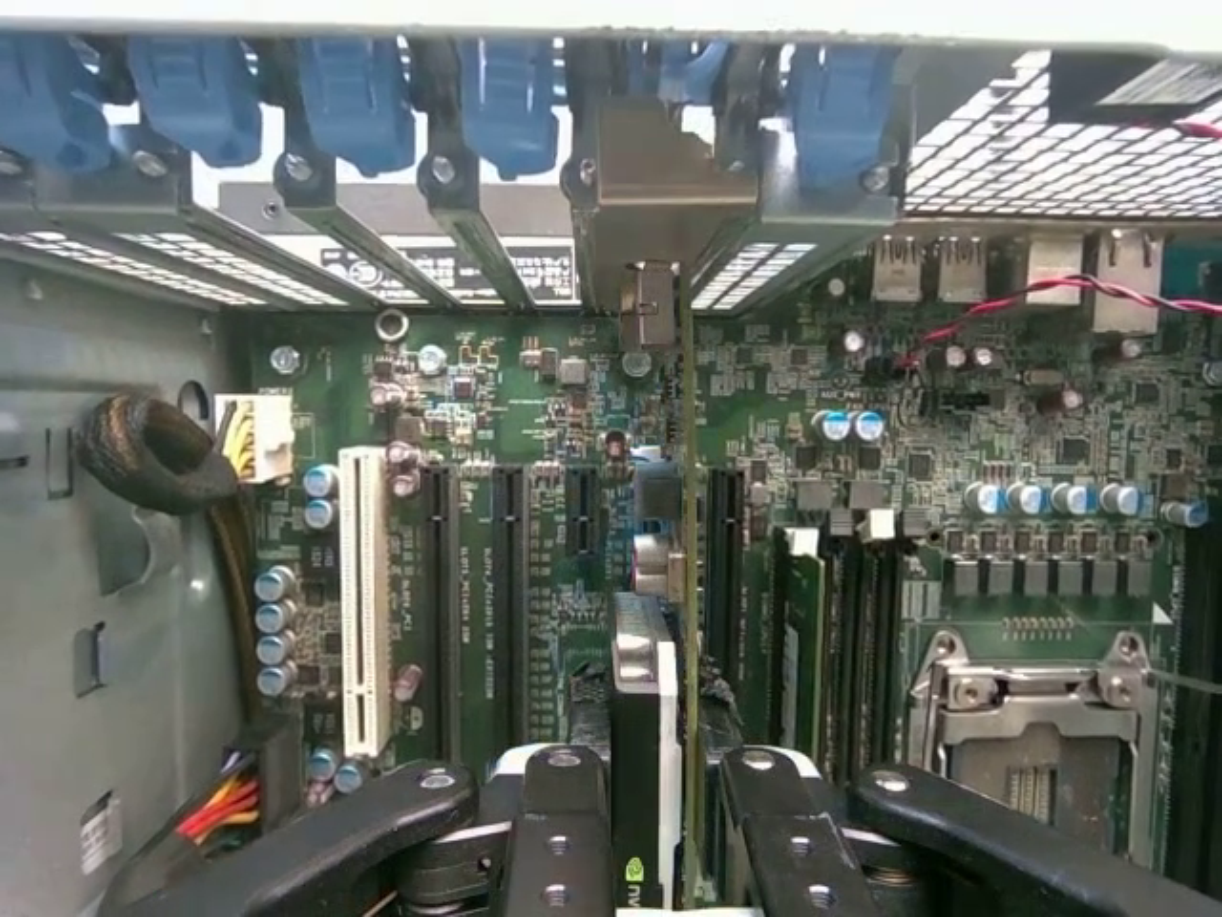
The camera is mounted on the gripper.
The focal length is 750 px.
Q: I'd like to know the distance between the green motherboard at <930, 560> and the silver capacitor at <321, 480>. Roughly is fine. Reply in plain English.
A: Approximately 18cm.
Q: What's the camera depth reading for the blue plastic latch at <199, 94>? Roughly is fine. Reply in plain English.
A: I'd estimate 9cm.
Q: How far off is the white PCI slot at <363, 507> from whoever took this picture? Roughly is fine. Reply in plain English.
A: About 20cm from the camera.
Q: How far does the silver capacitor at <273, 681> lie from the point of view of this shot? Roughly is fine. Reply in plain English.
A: It's about 21cm away.
